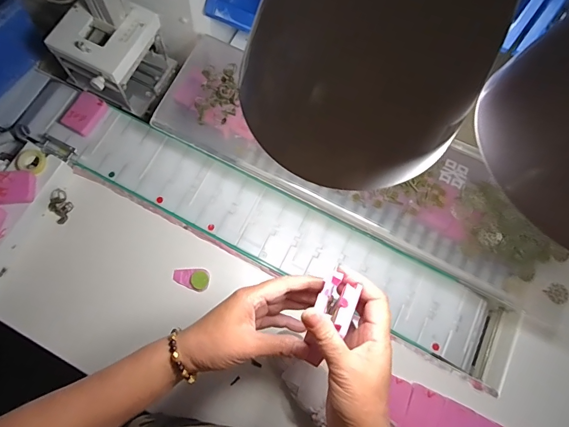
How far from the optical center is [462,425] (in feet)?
1.829

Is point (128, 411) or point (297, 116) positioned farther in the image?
point (128, 411)

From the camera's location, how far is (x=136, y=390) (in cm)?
33.3

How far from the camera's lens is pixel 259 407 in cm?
54.6

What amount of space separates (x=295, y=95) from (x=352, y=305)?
0.714 feet

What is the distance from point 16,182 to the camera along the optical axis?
52.9 centimetres

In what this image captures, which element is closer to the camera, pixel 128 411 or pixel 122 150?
pixel 128 411

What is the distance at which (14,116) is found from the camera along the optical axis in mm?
623

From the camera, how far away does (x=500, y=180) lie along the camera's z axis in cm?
18.6

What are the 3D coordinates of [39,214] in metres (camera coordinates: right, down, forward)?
(-0.391, 0.002, 0.565)

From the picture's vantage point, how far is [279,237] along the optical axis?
60.9 cm

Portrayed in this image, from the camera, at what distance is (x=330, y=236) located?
2.008ft

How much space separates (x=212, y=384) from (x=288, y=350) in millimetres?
249

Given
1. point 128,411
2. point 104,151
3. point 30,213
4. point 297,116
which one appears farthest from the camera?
point 104,151

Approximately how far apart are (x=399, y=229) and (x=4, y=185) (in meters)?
0.617

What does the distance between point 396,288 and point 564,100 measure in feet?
1.519

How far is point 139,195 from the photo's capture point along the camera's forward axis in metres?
0.603

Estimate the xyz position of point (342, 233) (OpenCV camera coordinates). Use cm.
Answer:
(9.0, 3.1, 61.7)

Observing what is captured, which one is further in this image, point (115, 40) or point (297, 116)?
point (115, 40)

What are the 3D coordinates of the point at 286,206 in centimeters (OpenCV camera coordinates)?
(0.1, -1.2, 62.6)

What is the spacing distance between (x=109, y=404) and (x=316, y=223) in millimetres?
388

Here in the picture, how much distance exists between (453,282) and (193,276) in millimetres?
400

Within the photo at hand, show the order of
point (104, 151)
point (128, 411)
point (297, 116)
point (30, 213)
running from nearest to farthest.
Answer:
point (297, 116) → point (128, 411) → point (30, 213) → point (104, 151)
